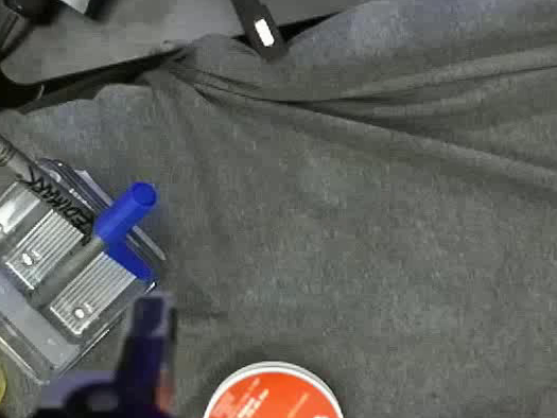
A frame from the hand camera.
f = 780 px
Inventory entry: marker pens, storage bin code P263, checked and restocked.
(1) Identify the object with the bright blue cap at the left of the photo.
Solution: It is a marker pen.
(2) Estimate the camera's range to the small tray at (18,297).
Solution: About 52.8 cm from the camera.
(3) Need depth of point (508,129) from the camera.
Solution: 54.2 cm, roughly.
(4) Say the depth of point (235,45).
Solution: 53.3 cm from the camera.
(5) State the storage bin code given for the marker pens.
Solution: The storage bin code for the marker pens is P263.
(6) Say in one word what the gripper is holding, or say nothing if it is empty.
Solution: Nothing
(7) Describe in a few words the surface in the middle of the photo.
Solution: Wrinkled dark grey fabric
